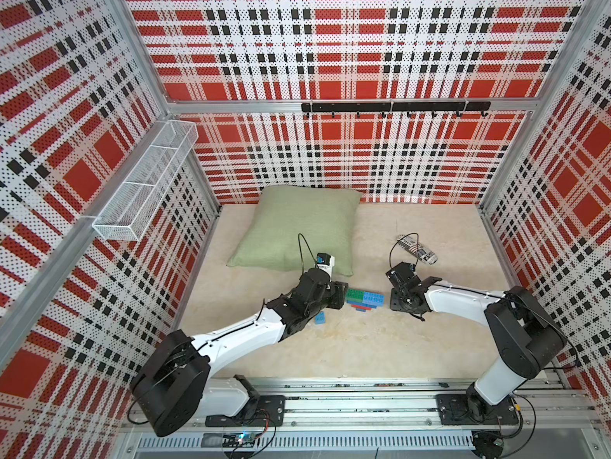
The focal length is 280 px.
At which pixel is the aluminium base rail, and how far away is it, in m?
(281, 416), 0.735 m
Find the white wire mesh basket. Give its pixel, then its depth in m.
(127, 217), 0.696 m
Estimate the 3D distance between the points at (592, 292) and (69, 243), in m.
1.233
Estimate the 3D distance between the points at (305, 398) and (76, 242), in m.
0.651
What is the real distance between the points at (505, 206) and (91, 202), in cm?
133.3
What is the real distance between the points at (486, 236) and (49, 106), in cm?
133.1
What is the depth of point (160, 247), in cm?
90.4
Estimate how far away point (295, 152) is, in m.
1.089
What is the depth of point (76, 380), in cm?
61.2
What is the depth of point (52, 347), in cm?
56.2
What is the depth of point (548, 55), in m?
0.824
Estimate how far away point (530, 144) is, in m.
0.998
